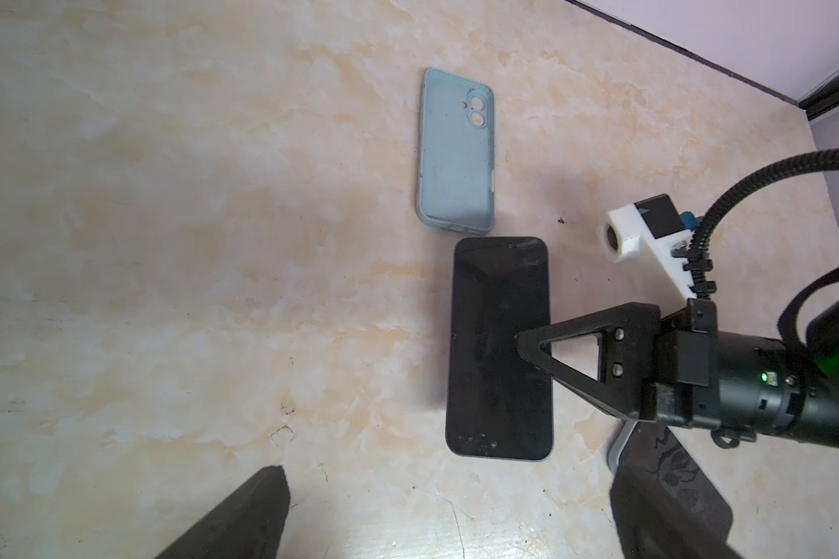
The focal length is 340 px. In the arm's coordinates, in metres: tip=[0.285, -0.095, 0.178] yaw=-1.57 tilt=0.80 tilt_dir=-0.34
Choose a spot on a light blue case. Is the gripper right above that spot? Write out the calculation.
Light blue case: at (454, 205)
Spot straight below the gripper: (367, 432)
Error right in the image ≈ 0.067 m
Error up in the image ≈ 0.179 m
Image right, in the arm's axes = (cos(yaw), sin(yaw)) = (cos(-1.57), sin(-1.57)) = (0.001, -1.000)
Image up, in the arm's axes = (-sin(yaw), cos(yaw)) = (1.000, 0.001)
Move = error right · image right + error up · image up = 0.067 · (0.001, -1.000) + 0.179 · (1.000, 0.001) = (0.179, -0.067) m
Goal = tip + move = (0.285, -0.095) + (0.179, -0.067) = (0.464, -0.162) m
Length of the move = √(0.179² + (-0.067)²) = 0.191 m
Lined up (within 0.02 m)? 0.191 ≥ 0.02, so no
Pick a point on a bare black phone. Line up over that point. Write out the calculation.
Bare black phone: at (498, 403)
Spot straight below the gripper: (367, 432)
Error right in the image ≈ 0.079 m
Error up in the image ≈ 0.018 m
Image right, in the arm's axes = (cos(yaw), sin(yaw)) = (cos(-1.57), sin(-1.57)) = (0.001, -1.000)
Image up, in the arm's axes = (-sin(yaw), cos(yaw)) = (1.000, 0.001)
Move = error right · image right + error up · image up = 0.079 · (0.001, -1.000) + 0.018 · (1.000, 0.001) = (0.018, -0.079) m
Goal = tip + move = (0.285, -0.095) + (0.018, -0.079) = (0.303, -0.174) m
Length of the move = √(0.018² + (-0.079)²) = 0.081 m
Lined up to begin with (within 0.02 m)? 0.081 ≥ 0.02, so no
